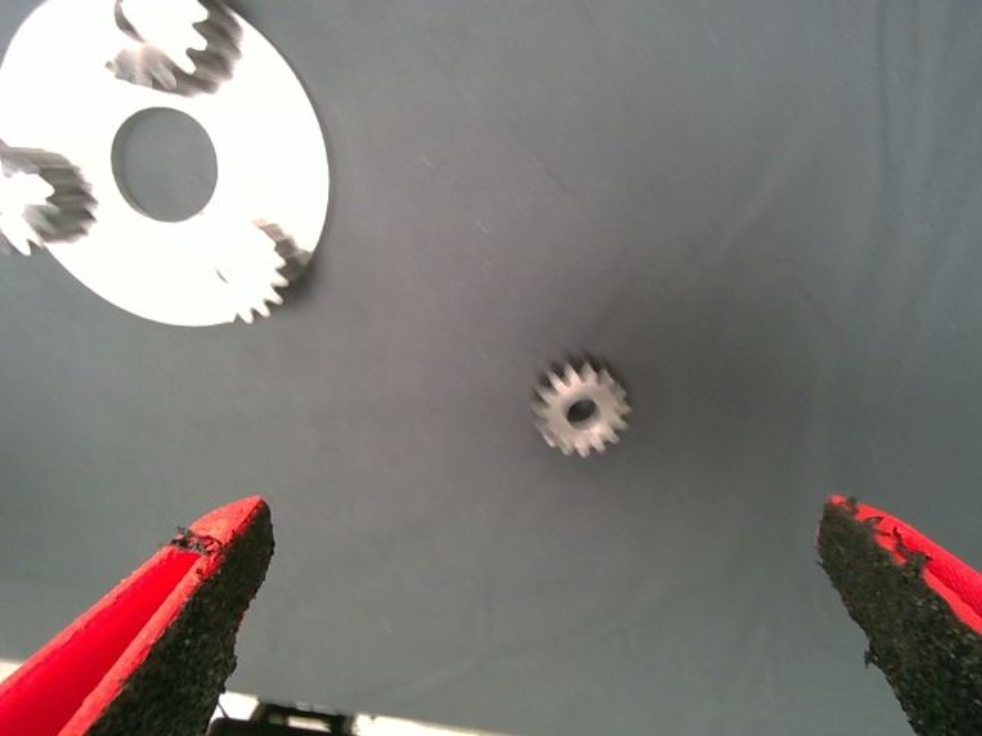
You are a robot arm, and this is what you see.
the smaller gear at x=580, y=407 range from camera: 26.4cm
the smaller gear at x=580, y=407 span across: 4.1cm
